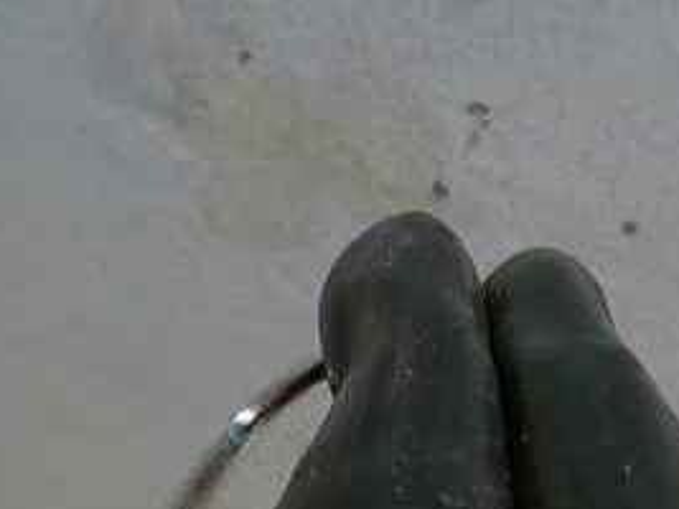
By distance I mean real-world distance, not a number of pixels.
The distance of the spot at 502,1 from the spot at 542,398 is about 9 inches.
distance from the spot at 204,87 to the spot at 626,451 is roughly 10 inches
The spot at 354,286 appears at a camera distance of 4 inches.
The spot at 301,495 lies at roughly 3 inches from the camera.
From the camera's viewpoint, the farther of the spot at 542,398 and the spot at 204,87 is the spot at 204,87.
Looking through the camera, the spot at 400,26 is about 11 inches away.
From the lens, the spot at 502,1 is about 11 inches away.
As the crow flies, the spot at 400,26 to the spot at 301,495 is 9 inches.
